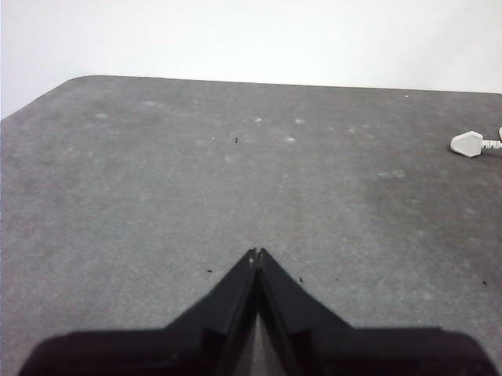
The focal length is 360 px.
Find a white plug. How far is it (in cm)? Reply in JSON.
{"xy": [468, 143], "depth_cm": 46.8}
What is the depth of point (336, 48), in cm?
68.5
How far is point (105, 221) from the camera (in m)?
0.331
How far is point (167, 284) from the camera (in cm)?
27.0
